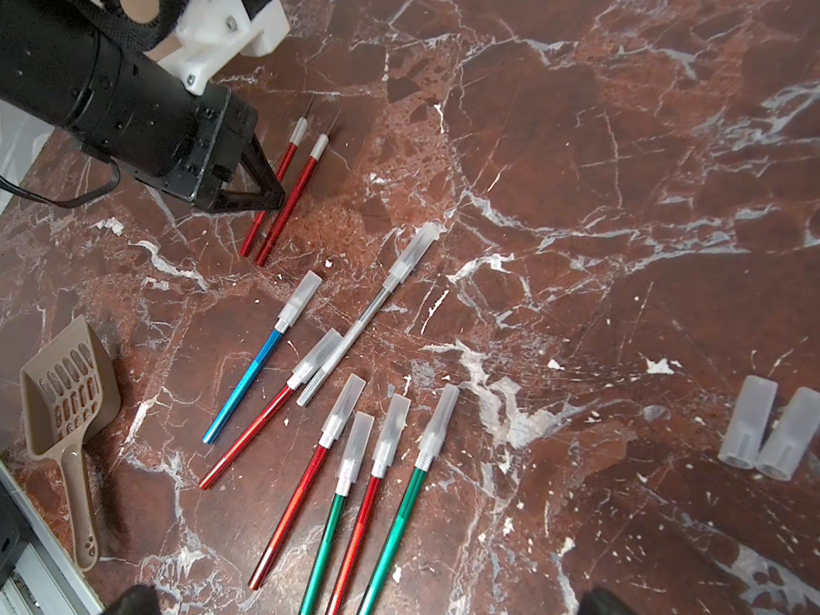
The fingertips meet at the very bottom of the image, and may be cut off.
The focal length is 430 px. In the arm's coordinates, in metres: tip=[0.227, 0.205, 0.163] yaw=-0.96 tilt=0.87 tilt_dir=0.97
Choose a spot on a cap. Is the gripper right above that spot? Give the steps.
Cap: pixel (397, 412)
Where the gripper would land: (475, 556)
Offset right in the picture ~ -0.040 m
Offset up in the picture ~ 0.076 m
Picture right, in the arm's axes = (cos(yaw), sin(yaw)) = (cos(-0.96), sin(-0.96)) = (0.574, -0.819)
Picture up, in the arm's axes = (-sin(yaw), cos(yaw)) = (0.819, 0.574)
Move = offset right * picture right + offset up * picture up = -0.040 * (0.574, -0.819) + 0.076 * (0.819, 0.574) = (0.039, 0.076) m
Goal = tip + move = (0.227, 0.205) + (0.039, 0.076) = (0.266, 0.281) m
Length of the move = sqrt(0.039**2 + 0.076**2) = 0.085 m
Lined up (within 0.02 m)? 0.085 >= 0.02, so no
